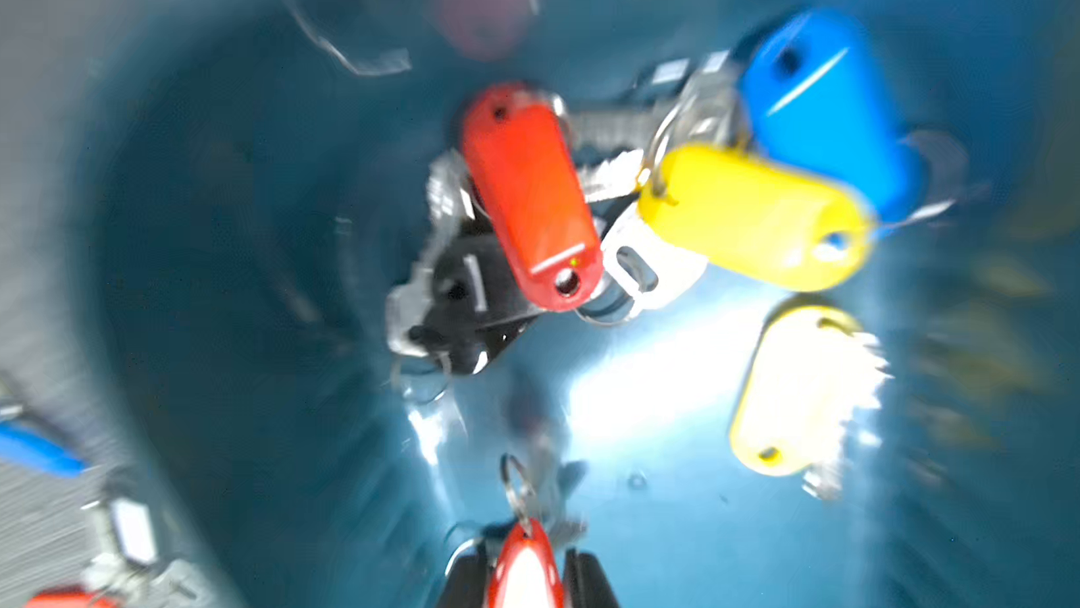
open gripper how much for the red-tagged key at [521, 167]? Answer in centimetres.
approx. 2.0 centimetres
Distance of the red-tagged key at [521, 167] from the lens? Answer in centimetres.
approx. 8.8 centimetres
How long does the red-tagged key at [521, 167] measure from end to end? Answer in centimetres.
approx. 4.8 centimetres
